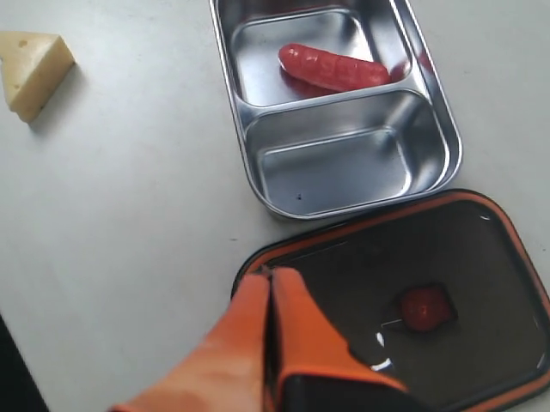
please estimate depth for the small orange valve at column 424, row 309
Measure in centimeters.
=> I'd estimate 31.1 centimeters.
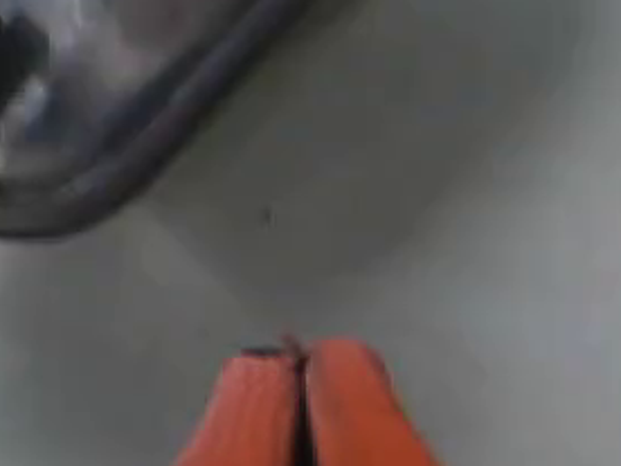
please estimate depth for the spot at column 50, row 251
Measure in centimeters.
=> I'd estimate 35.0 centimeters.
